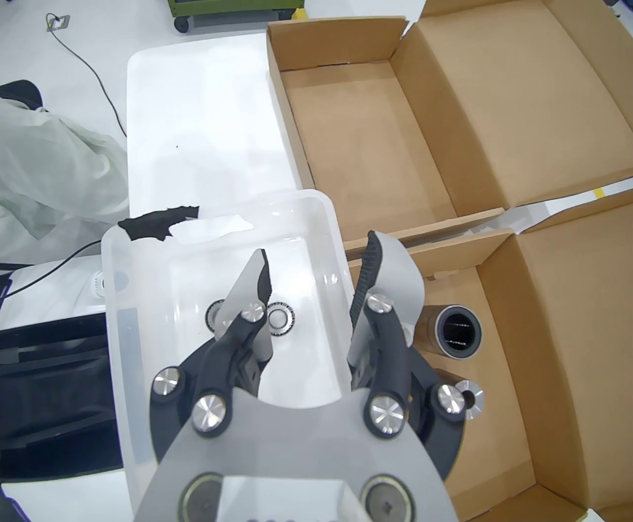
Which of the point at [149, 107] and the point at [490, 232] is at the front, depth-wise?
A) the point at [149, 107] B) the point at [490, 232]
B)
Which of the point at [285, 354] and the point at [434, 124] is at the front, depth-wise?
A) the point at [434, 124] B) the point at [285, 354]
B)
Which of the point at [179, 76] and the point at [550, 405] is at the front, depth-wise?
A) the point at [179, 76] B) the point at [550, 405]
B)
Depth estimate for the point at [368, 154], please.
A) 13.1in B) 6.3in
A)
